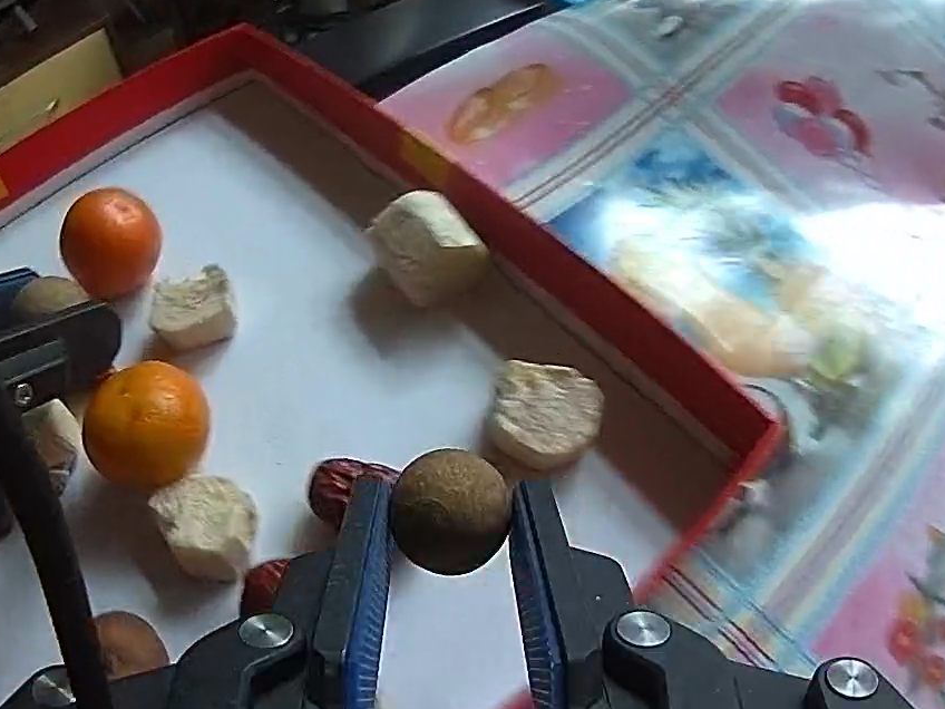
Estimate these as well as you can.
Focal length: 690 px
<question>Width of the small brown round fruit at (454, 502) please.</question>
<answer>0.8 inches</answer>
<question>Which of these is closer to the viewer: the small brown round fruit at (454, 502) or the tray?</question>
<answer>The small brown round fruit</answer>
